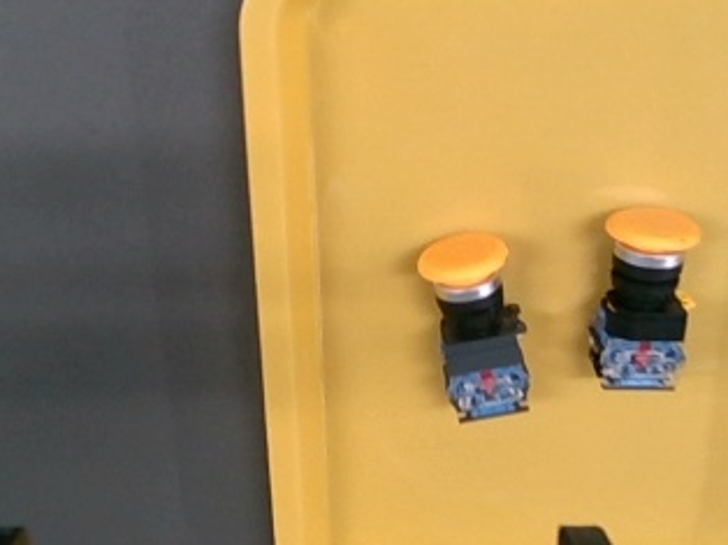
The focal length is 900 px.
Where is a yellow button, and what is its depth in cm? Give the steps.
Location: (460, 260)
Opposite edges: (418, 260), (504, 260)
Span in pixels = 504 - 418 = 86 px
Physical span ≈ 3.7 cm
Distance from the camera = focal length × physical span / span in pixels = 900 × 3.7 / 86 = 38.7 cm
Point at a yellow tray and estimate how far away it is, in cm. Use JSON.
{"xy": [518, 86], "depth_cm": 38.1}
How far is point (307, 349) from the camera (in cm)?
40.9
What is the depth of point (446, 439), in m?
0.44
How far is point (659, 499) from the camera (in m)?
0.45
